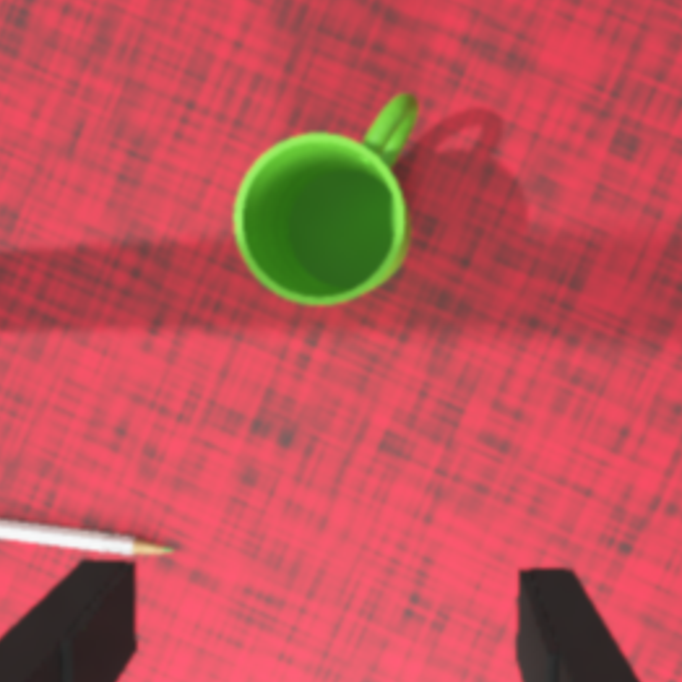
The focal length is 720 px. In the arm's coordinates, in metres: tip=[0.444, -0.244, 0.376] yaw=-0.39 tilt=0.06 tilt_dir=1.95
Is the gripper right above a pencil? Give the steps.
Pencil: pixel (45, 534)
Going straight down, the gripper lands at: (402, 350)
Gap right in the image ≈ -0.201 m
Gap up in the image ≈ -0.110 m
Image right, in the arm's axes = (cos(yaw), sin(yaw)) = (cos(-0.39), sin(-0.39)) = (0.925, -0.380)
Image up, in the arm's axes = (-sin(yaw), cos(yaw)) = (0.380, 0.925)
Move = gap right × image right + gap up × image up = -0.201 × (0.925, -0.380) + (-0.110) × (0.380, 0.925) = (-0.228, -0.025) m
Target = tip + move = (0.444, -0.244) + (-0.228, -0.025) = (0.216, -0.269) m
Length of the move = √((-0.228)² + (-0.025)²) = 0.229 m
Lined up (within 0.02 m)? 0.229 ≥ 0.02, so no
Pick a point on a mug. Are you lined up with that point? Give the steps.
Mug: pixel (329, 212)
Going straight down, the gripper lands at: (402, 350)
Gap right in the image ≈ -0.043 m
Gap up in the image ≈ 0.078 m
Image right, in the arm's axes = (cos(yaw), sin(yaw)) = (cos(-0.39), sin(-0.39)) = (0.925, -0.380)
Image up, in the arm's axes = (-sin(yaw), cos(yaw)) = (0.380, 0.925)
Move = gap right × image right + gap up × image up = -0.043 × (0.925, -0.380) + 0.078 × (0.380, 0.925) = (-0.010, 0.088) m
Target = tip + move = (0.444, -0.244) + (-0.010, 0.088) = (0.434, -0.156) m
Length of the move = √((-0.010)² + 0.088²) = 0.089 m
Lined up (within 0.02 m)? 0.089 ≥ 0.02, so no
